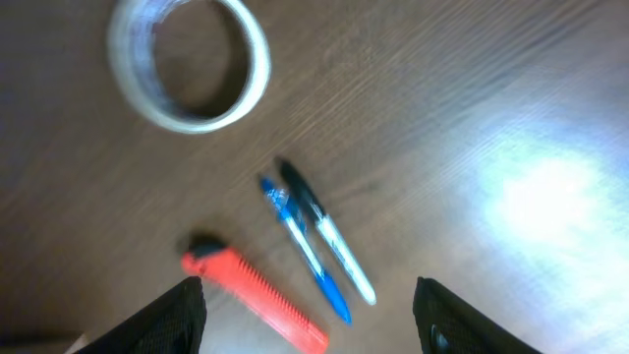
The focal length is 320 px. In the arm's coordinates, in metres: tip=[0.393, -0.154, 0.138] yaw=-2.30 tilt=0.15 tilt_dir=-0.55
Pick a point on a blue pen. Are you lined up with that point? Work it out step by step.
Blue pen: pixel (289, 214)
Where the gripper would land: (317, 167)
Offset right in the picture ≈ -0.020 m
Offset up in the picture ≈ -0.036 m
Picture right, in the arm's axes = (cos(yaw), sin(yaw)) = (cos(-2.30), sin(-2.30)) = (-0.666, -0.746)
Picture up, in the arm's axes = (-sin(yaw), cos(yaw)) = (0.746, -0.666)
Move = offset right × picture right + offset up × picture up = -0.020 × (-0.666, -0.746) + (-0.036) × (0.746, -0.666) = (-0.014, 0.039) m
Target = tip + move = (0.393, -0.154) + (-0.014, 0.039) = (0.379, -0.115) m
Length of the move = √((-0.014)² + 0.039²) = 0.041 m
Lined up (within 0.02 m)? 0.041 ≥ 0.02, so no
